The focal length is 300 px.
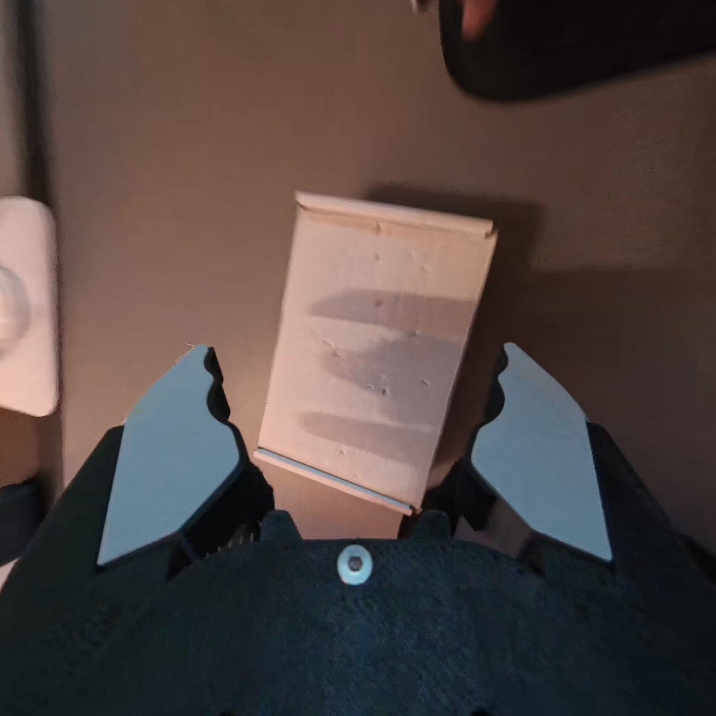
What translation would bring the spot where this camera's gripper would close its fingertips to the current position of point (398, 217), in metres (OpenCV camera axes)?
(0.021, -0.061, 0.008)

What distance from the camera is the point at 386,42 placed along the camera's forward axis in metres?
0.19

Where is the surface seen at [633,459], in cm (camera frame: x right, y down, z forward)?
(16.2, 6.0, 17.7)

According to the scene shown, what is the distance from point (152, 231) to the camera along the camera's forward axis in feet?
0.88

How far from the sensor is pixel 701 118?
15.5 centimetres

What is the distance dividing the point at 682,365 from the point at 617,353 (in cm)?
3.1

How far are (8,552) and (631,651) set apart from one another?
0.53 metres

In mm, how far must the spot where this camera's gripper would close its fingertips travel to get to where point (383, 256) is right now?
48

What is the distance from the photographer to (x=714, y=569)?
0.522 ft

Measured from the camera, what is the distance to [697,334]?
6.44 inches

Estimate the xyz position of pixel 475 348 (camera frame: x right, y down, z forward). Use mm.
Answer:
(77, -6, 198)

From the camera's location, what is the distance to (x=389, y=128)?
20.0 centimetres

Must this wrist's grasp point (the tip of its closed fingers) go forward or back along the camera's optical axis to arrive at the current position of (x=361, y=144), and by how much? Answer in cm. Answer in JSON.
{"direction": "forward", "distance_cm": 6.3}

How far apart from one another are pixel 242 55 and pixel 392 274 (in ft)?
0.72

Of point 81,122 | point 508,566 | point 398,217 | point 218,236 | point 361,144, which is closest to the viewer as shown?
point 508,566

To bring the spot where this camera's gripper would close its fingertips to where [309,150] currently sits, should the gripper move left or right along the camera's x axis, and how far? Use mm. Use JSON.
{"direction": "left", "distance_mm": 34}

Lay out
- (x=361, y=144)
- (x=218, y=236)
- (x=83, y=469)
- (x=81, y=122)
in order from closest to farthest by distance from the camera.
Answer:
(x=83, y=469) → (x=361, y=144) → (x=218, y=236) → (x=81, y=122)

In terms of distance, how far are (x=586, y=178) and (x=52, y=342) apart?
48.0cm

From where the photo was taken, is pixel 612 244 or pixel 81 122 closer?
pixel 612 244

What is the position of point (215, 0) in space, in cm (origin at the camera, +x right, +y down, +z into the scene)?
(-10.7, -26.8, 22.5)

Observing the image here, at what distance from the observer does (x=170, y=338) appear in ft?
0.90

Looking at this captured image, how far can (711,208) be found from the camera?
0.515ft

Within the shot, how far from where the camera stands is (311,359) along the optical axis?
0.18 m

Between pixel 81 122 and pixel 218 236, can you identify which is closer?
pixel 218 236

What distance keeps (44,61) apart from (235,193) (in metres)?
0.25

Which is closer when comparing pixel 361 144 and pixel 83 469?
pixel 83 469

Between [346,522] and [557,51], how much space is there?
12.50 inches
